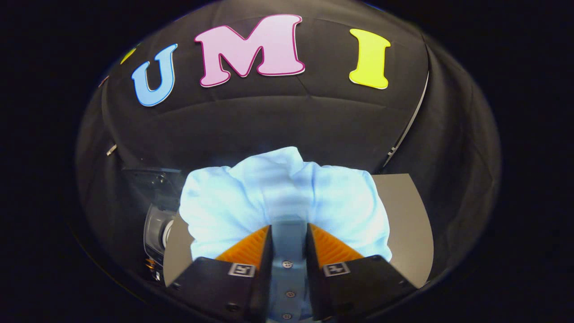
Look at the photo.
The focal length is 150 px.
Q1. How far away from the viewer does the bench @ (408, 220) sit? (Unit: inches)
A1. 5.4 in

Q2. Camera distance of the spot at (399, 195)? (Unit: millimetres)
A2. 164 mm

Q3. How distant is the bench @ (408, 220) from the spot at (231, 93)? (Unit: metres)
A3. 0.566 m

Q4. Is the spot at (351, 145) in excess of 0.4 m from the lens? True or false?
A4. True

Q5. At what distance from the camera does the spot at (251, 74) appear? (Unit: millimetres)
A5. 350 mm

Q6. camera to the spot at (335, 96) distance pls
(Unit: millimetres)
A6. 413 mm

